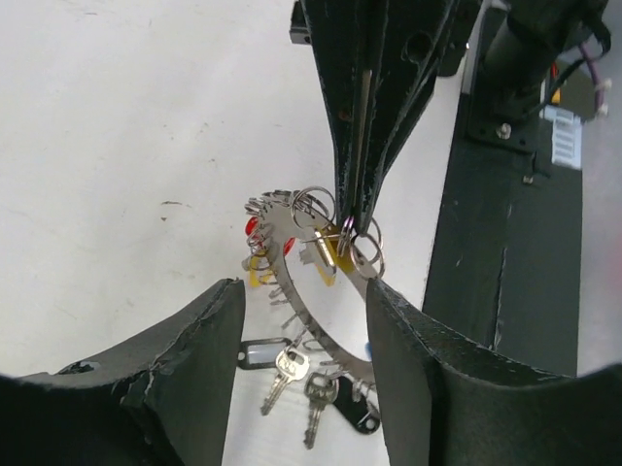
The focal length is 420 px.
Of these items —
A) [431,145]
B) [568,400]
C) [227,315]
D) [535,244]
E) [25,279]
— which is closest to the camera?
[568,400]

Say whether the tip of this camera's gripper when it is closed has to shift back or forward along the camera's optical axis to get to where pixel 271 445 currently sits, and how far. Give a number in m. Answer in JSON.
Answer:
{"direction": "forward", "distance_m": 0.154}

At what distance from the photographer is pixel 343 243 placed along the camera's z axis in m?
0.186

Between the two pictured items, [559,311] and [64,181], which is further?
[64,181]

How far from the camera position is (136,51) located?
446 millimetres

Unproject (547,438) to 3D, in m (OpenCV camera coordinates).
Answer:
(0.025, 0.021, 0.043)

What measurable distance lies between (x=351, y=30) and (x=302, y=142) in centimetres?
27.3

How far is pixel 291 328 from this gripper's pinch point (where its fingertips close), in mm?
199

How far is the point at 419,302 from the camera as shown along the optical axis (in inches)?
13.82

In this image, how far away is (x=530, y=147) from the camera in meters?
0.412

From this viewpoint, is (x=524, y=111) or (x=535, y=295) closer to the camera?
(x=535, y=295)

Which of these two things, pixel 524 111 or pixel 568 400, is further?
pixel 524 111

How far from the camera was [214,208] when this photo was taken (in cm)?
37.8

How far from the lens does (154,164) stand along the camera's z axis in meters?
0.393

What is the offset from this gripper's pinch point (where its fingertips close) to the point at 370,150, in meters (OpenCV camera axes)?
(0.025, -0.051, 0.011)

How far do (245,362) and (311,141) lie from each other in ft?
0.700

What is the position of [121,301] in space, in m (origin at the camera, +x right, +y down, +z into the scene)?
(-0.154, 0.056, 0.341)

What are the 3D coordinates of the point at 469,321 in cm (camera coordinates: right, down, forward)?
(13.0, 7.3, 34.6)

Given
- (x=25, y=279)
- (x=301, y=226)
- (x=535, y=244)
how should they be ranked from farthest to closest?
1. (x=535, y=244)
2. (x=25, y=279)
3. (x=301, y=226)

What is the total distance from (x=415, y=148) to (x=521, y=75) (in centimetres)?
12.5

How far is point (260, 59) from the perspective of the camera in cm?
44.8

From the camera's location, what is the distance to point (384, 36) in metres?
0.136

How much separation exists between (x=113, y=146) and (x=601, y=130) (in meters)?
0.488

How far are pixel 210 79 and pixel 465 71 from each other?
0.882 feet

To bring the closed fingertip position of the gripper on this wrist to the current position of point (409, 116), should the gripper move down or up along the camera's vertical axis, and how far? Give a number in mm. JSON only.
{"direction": "up", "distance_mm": 66}

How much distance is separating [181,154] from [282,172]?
0.320ft

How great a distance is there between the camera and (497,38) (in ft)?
1.346
